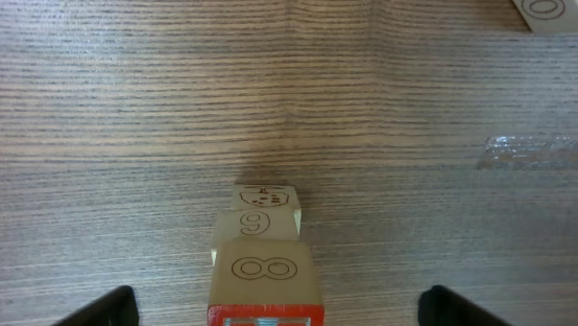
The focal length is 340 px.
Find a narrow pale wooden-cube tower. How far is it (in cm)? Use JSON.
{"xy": [266, 304], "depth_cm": 8.8}
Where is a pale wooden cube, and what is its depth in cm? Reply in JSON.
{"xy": [255, 196], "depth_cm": 15.5}
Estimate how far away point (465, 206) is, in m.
0.185
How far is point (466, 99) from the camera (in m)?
0.163
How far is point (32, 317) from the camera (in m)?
0.189
